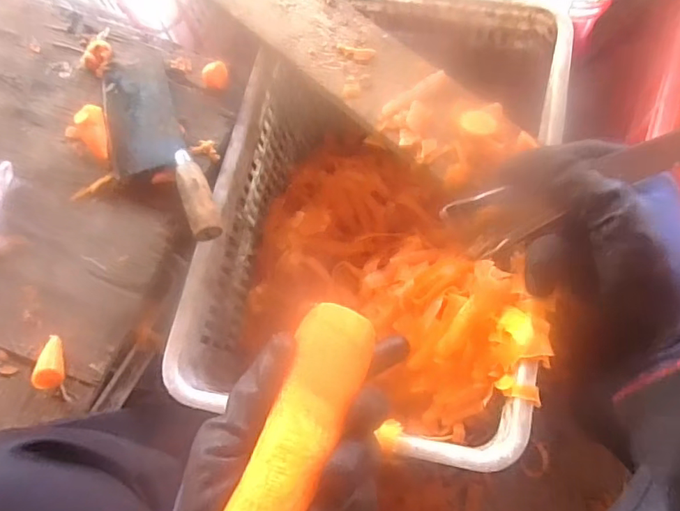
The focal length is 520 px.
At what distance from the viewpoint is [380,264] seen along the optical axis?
0.654m

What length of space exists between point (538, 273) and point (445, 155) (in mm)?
257

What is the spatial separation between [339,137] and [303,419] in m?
0.665

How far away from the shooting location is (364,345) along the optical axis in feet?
0.927

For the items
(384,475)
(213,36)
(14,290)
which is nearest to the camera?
(14,290)

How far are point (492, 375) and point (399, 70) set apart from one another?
338 mm

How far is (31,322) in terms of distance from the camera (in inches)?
21.17

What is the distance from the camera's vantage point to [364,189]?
2.276 ft

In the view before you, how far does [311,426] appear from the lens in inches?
9.83

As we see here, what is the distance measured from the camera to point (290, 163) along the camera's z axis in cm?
77.7

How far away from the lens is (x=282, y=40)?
589 millimetres

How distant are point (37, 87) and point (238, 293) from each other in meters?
0.331

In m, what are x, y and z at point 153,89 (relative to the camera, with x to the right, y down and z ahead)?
(-0.211, -0.188, 0.598)

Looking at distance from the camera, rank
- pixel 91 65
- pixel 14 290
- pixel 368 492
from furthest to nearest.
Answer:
pixel 91 65
pixel 14 290
pixel 368 492

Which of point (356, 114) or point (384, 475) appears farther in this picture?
point (384, 475)

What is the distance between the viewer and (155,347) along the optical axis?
21.36 inches

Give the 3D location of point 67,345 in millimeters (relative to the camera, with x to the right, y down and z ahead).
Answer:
(-268, 89, 532)

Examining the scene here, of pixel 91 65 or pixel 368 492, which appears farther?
pixel 91 65

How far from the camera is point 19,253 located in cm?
55.3

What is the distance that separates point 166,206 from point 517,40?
468mm

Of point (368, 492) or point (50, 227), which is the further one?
point (50, 227)

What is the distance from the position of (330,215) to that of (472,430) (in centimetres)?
30.7

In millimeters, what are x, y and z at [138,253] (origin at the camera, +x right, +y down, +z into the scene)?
(-208, -3, 553)
